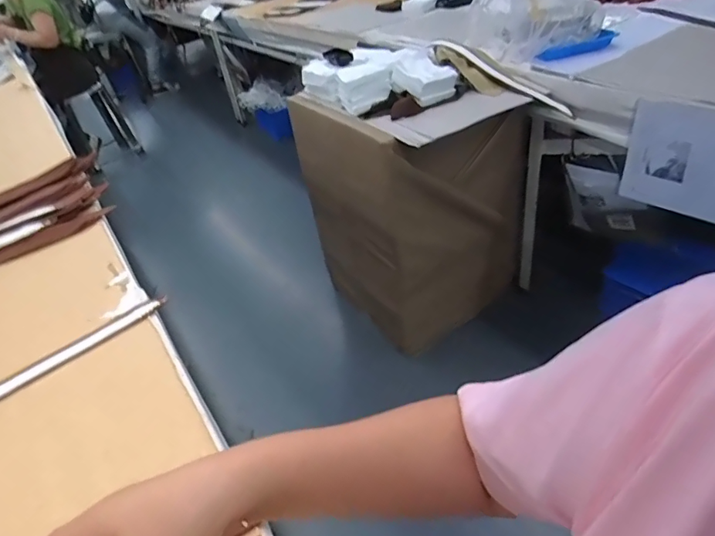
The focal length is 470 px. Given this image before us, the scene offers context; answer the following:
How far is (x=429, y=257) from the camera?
128.8 cm

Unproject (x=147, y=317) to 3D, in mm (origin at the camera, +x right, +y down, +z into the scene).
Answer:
(-288, 67, 645)

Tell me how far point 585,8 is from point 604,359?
1.202m

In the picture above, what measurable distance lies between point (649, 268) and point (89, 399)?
127.2cm

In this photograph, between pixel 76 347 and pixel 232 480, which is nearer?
pixel 232 480

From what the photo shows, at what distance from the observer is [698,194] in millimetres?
946

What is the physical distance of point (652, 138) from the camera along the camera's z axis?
980mm

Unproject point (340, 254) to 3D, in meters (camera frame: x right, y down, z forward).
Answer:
(-0.056, -0.044, 1.519)

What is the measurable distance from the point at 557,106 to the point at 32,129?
1478 millimetres

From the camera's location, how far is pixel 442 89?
43.95 inches

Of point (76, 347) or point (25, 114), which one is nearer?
point (76, 347)

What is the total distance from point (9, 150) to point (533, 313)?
159.7 cm

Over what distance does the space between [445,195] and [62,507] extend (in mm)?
965

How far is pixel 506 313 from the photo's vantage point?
4.820 ft

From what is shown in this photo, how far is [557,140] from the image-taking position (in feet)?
4.017

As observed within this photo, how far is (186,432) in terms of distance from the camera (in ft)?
1.598

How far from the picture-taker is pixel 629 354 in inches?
9.14

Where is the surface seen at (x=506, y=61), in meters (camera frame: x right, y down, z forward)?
(0.372, -0.514, 1.173)

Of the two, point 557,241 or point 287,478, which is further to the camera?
point 557,241

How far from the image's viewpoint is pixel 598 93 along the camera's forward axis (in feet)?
3.352

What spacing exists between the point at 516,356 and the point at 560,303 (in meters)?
0.211

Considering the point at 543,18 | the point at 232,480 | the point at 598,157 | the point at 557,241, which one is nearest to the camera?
the point at 232,480

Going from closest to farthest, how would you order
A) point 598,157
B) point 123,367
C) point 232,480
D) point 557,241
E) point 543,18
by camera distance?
point 232,480 → point 123,367 → point 598,157 → point 543,18 → point 557,241
